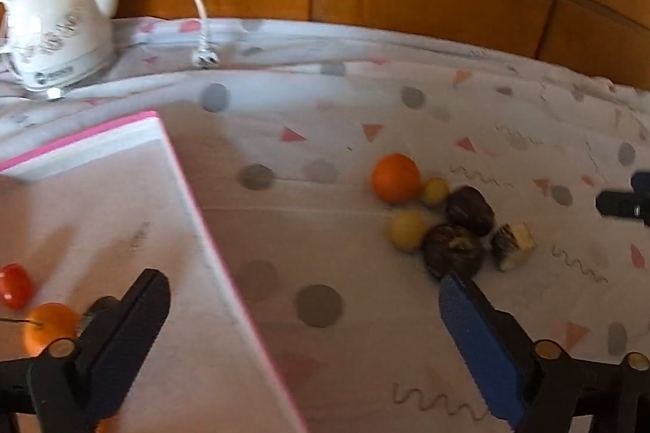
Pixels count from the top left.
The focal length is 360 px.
If the red tomato at x=13, y=284 and the small yellow fruit at x=406, y=231 swapped places, which way would the small yellow fruit at x=406, y=231 have to move across the image, right or left?
Answer:
left
If you were aiming the camera, would you swing it right or left to put the red tomato at x=13, y=284 dead centre?
Answer:
left
Scanning the photo bottom row first and moving up, which gets encountered later, the orange at x=396, y=178 or the red tomato at x=13, y=284?
Answer:
the orange
